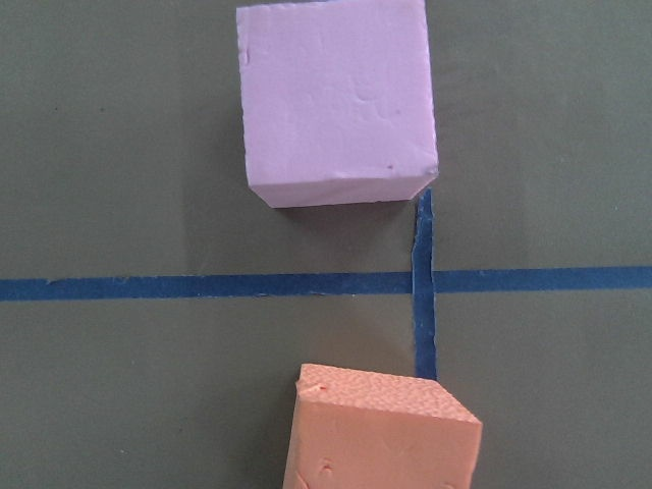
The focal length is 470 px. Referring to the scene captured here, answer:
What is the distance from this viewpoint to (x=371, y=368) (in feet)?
0.686

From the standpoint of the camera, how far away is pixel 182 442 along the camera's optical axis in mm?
209

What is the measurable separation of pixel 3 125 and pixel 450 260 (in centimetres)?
21.3

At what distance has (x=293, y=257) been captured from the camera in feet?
0.695

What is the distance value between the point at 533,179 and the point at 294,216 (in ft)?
0.355

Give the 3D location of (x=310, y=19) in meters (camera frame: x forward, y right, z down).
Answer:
(0.156, -0.005, -0.075)

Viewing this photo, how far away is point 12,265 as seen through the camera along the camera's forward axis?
0.214m

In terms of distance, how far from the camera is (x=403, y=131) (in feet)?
0.504

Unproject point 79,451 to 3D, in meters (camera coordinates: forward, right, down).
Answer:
(0.209, -0.109, 0.091)

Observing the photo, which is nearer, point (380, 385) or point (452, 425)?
point (452, 425)

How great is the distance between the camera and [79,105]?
21.7cm

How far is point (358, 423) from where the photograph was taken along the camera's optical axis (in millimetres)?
138

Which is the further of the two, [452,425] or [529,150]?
[529,150]

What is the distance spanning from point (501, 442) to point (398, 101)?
0.502 feet

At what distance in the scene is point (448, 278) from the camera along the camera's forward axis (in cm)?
21.1

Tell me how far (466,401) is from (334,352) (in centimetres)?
6.2

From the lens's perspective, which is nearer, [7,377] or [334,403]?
[334,403]

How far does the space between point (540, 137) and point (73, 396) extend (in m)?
0.239

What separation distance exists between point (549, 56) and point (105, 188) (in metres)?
0.211

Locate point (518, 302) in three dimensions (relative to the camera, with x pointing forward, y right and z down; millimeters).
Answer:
(210, 85, 25)

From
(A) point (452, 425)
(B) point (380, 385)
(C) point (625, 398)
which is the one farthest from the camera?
(C) point (625, 398)

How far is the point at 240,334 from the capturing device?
0.211 metres

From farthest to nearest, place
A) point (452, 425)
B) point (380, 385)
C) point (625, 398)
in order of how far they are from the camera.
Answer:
point (625, 398) → point (380, 385) → point (452, 425)
